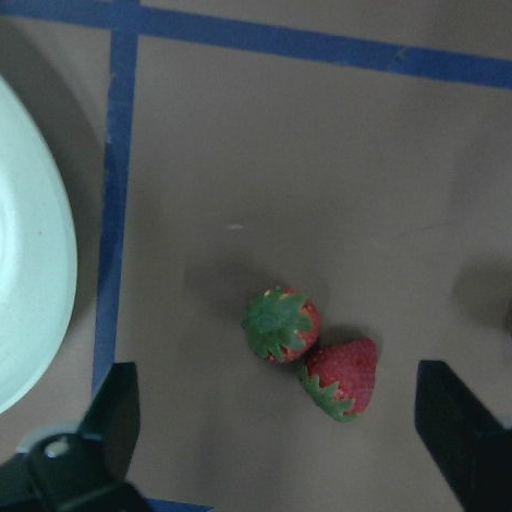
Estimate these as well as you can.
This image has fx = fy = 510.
Q: Estimate the left/right move needed to align the gripper with the strawberry @ (338, 373).
A: Looks like 27mm to the right.
Q: How far past the fingertips, in the pointing direction, is the strawberry @ (338, 373)?
A: Roughly 44mm ahead of the tips.
